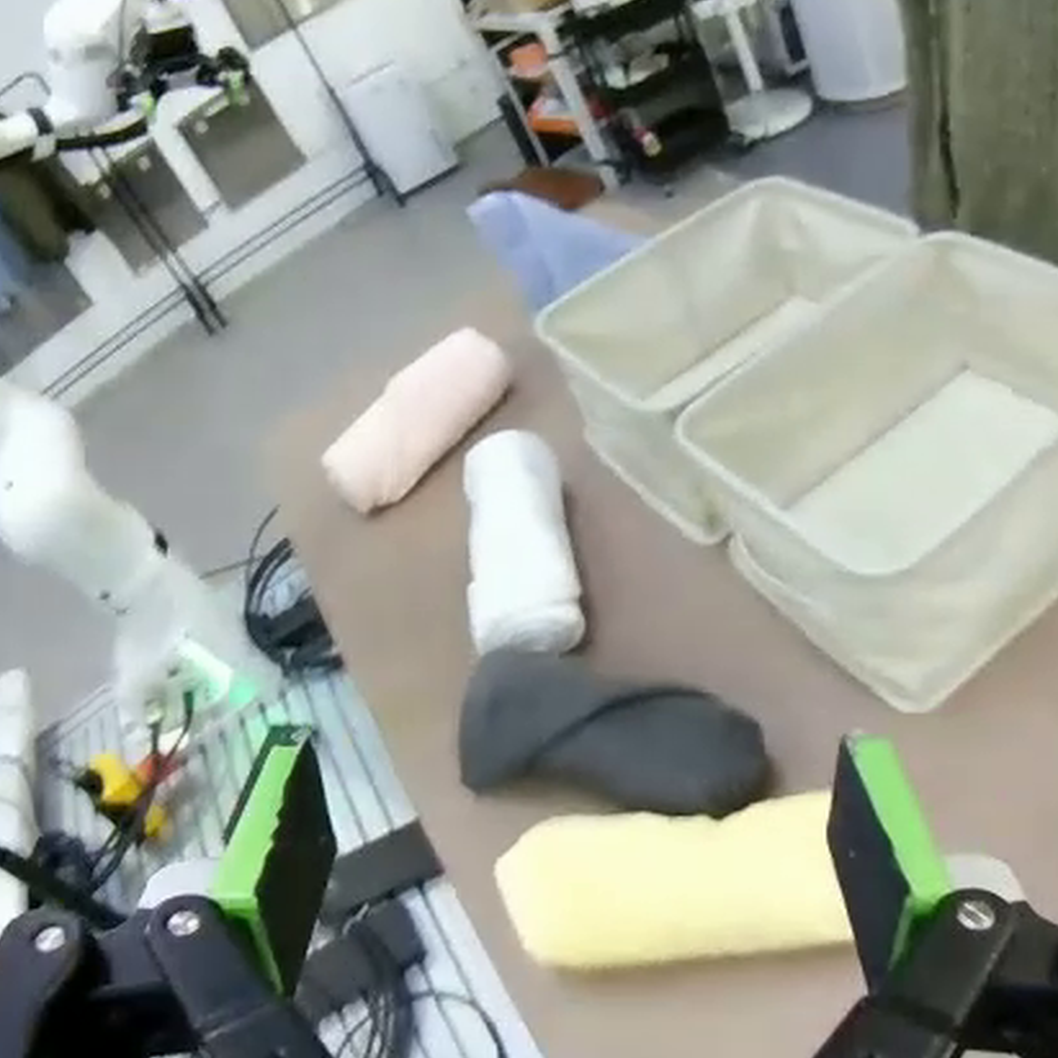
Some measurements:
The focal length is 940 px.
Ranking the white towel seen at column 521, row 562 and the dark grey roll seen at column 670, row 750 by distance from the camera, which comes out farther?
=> white towel
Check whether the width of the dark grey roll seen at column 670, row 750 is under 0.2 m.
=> Yes.
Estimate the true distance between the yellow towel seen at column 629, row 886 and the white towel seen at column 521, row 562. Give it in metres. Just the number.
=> 0.282
